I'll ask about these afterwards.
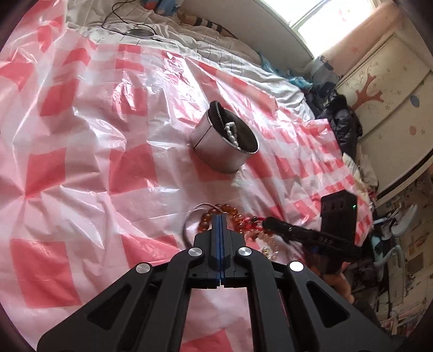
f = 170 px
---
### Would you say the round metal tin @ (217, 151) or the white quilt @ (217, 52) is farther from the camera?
The white quilt.

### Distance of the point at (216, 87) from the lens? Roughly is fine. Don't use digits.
Thirty-six centimetres.

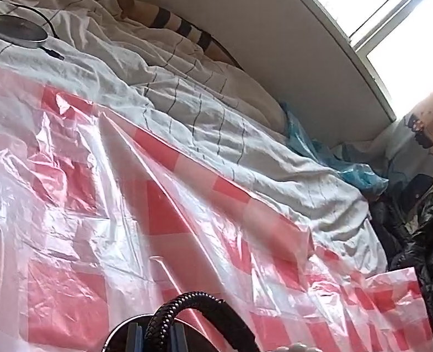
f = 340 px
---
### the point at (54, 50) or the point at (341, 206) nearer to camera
The point at (54, 50).

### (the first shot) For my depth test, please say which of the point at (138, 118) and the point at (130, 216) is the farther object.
The point at (138, 118).

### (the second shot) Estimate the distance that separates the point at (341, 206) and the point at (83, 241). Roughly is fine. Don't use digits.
Eighty centimetres.

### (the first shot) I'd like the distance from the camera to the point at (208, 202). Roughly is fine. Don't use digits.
Twenty centimetres.

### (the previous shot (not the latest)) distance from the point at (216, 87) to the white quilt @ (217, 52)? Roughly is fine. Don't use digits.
Forty centimetres.

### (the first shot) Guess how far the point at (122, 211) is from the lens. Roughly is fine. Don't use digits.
Fourteen centimetres.

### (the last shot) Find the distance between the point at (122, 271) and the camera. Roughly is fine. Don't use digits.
Twenty-three centimetres.

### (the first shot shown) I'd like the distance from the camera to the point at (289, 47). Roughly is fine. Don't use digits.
Ninety-two centimetres.

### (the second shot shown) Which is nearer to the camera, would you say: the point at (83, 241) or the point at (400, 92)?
The point at (83, 241).

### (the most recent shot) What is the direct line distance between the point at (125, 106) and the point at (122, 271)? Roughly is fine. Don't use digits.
Thirty-one centimetres.

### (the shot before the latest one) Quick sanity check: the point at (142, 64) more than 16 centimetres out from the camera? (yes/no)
Yes.

